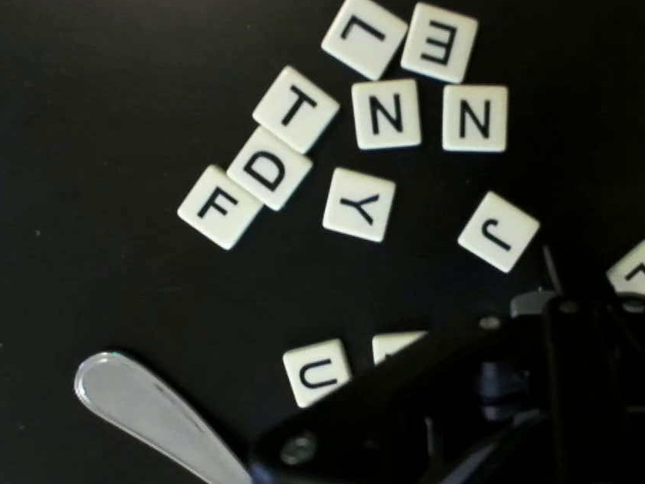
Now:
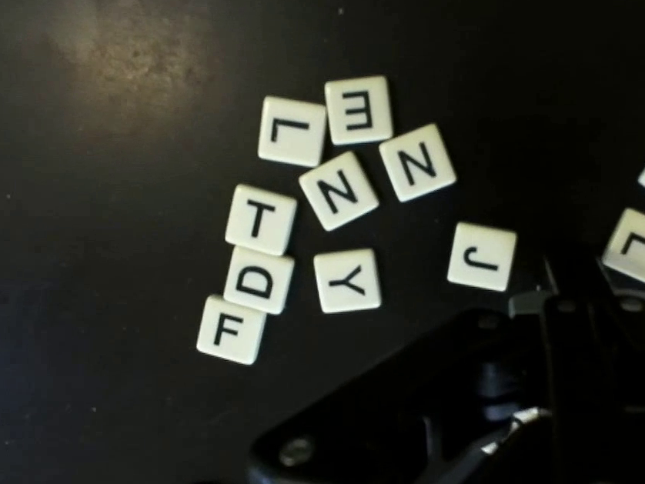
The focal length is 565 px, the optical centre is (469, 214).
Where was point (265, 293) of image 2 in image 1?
[272, 185]
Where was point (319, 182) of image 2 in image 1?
[371, 97]
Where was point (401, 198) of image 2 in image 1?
[445, 145]
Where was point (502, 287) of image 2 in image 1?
[507, 269]
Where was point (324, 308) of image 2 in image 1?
[325, 223]
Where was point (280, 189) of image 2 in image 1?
[329, 88]
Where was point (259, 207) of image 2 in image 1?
[301, 97]
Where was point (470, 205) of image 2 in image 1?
[506, 179]
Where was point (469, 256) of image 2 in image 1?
[487, 227]
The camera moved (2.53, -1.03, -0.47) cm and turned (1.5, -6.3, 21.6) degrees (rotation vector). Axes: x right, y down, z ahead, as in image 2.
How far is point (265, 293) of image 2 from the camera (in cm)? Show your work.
Match in image 1: (272, 185)
Lens distortion: small
With the camera's turn undone = (272, 185) rotated by (-1.5, 6.3, -21.6) degrees = (344, 261)
Parallax in x = 344 - 265 = 79 px
Pixels from centre = 344 - 469 = -125 px
Depth = (focal length * move right - pixels from centre * move ahead) / parallax = (565 * 2.53 - (-125) * (-0.47)) / 79 = (1429.45 - 58.75) / 79 = 1370.7 / 79 = 17.4 cm
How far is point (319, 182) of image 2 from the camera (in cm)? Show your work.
Match in image 1: (371, 97)
Lens distortion: small
With the camera's turn undone = (371, 97) rotated by (-1.5, 6.3, -21.6) degrees = (400, 146)
Parallax in x = 400 - 319 = 81 px
Pixels from centre = 400 - 469 = -69 px
Depth = (focal length * move right - pixels from centre * move ahead) / parallax = (565 * 2.53 - (-69) * (-0.47)) / 81 = (1429.45 - 32.43) / 81 = 1397.02 / 81 = 17.2 cm
